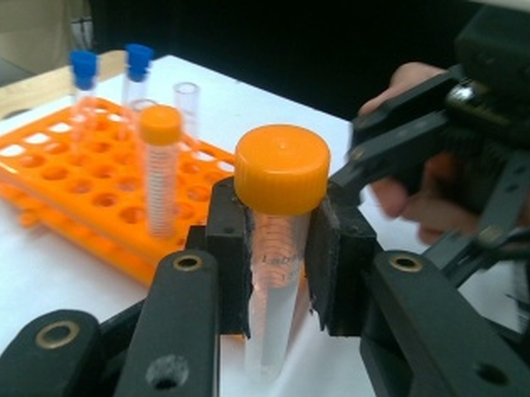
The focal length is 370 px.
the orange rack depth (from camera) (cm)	25.0
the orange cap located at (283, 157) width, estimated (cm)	2.0
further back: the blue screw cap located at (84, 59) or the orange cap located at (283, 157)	blue screw cap
